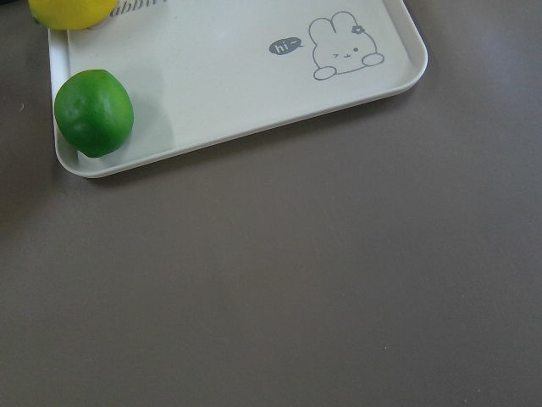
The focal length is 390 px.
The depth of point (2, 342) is 0.285 metres.
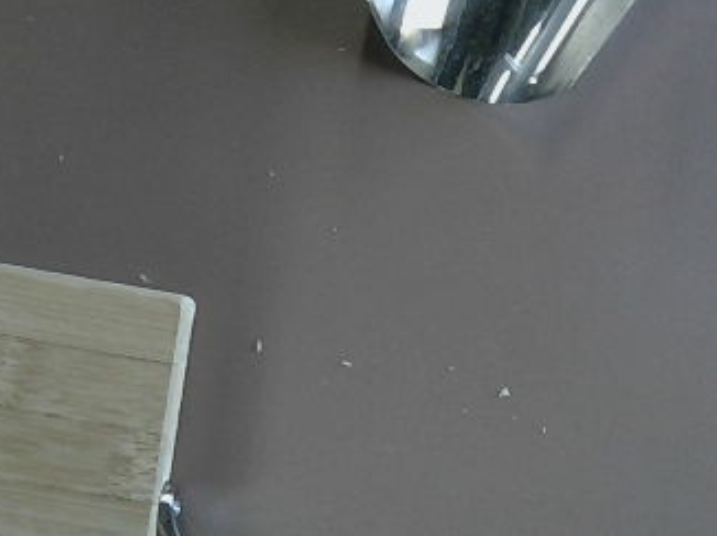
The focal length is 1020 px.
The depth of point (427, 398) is 0.329 metres.
